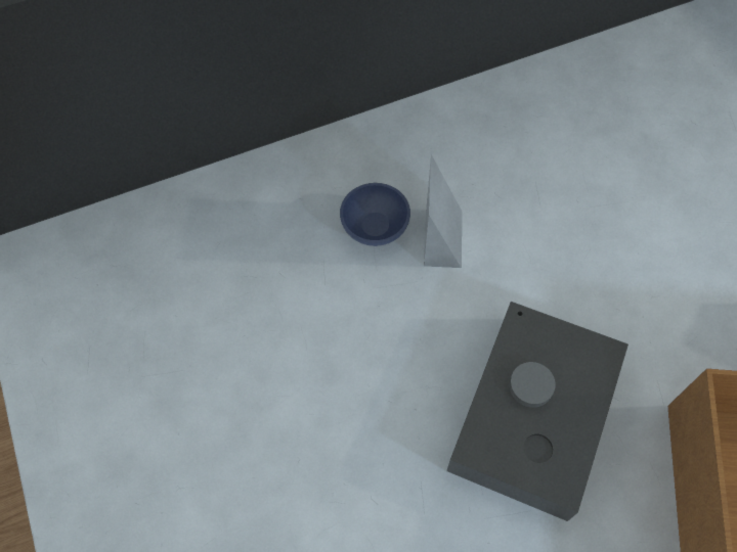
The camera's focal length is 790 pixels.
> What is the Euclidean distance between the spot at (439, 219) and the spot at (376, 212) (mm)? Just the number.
125
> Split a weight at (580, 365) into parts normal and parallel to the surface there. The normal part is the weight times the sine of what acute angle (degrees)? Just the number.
90
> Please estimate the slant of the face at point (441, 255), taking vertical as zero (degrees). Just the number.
0
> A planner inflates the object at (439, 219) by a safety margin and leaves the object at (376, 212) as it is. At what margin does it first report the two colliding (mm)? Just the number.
19
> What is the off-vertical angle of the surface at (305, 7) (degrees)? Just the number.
0
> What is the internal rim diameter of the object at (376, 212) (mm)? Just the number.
79
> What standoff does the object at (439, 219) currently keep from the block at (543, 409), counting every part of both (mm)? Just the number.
83
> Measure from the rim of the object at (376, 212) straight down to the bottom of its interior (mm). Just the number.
28
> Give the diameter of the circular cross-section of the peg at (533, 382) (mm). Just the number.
46
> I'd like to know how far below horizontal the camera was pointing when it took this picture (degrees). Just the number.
63
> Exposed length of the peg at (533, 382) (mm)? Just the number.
12
